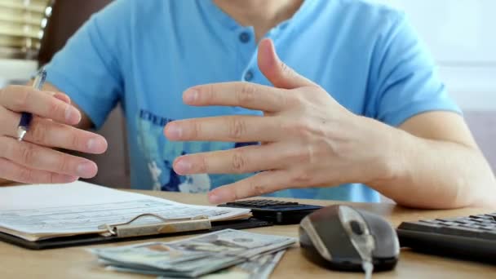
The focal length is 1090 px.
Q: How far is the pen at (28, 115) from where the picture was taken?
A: 94.1 cm
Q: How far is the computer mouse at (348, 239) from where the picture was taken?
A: 69.8 cm
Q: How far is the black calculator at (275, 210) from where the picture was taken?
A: 87.6 cm
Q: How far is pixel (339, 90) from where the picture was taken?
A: 123.3 cm
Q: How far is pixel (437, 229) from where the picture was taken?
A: 77.1 cm
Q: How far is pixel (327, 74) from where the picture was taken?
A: 123.7 cm
